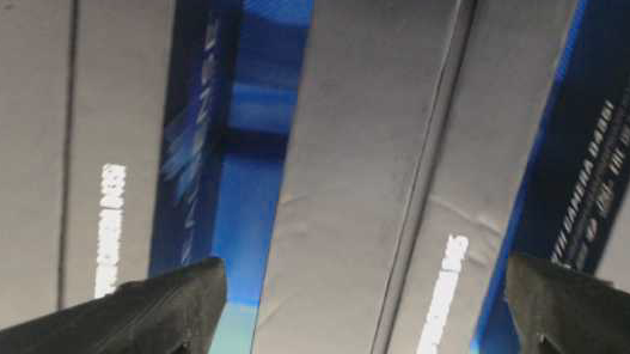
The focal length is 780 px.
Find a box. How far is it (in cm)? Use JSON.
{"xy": [380, 54], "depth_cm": 16.7}
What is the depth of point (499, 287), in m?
0.289
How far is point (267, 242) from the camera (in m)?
0.286
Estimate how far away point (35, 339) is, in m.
0.094
